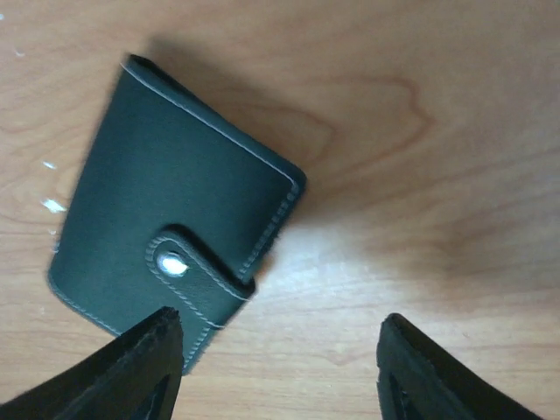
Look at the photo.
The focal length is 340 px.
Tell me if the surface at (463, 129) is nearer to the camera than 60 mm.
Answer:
no
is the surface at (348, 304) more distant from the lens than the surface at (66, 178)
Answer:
no
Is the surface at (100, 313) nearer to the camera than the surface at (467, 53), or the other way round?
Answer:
the surface at (467, 53)
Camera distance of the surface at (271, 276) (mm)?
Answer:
about 133 mm
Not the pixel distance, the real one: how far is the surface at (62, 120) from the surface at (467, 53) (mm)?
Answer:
about 153 mm
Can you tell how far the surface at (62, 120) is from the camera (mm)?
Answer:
about 145 mm
